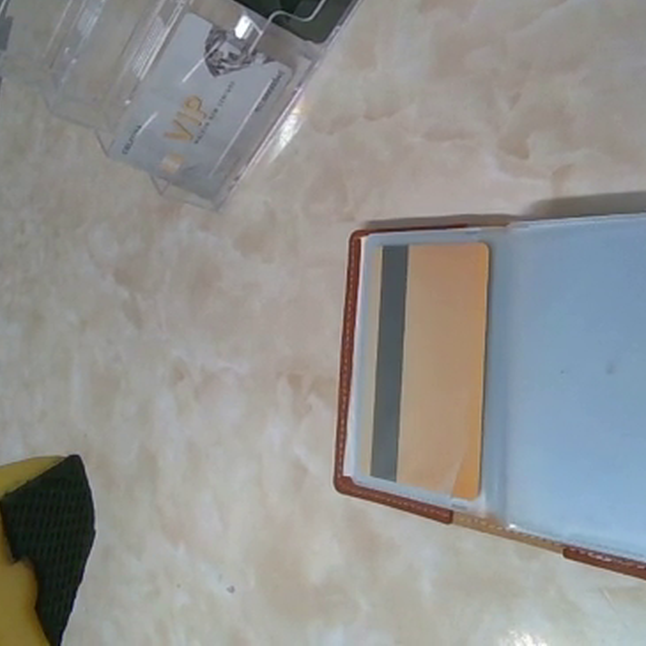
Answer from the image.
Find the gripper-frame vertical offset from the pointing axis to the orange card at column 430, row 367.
The up/down move of the end effector in its own frame that lines it up with the orange card at column 430, row 367 is 8 cm down.
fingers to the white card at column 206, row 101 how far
roughly 28 cm
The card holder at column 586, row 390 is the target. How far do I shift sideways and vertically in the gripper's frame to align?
The gripper should go 5 cm to the right and 6 cm down.
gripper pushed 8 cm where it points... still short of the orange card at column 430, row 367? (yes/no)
Yes.
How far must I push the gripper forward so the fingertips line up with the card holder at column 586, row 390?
Close to 10 cm.
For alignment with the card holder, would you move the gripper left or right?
Pretty sure it's right.
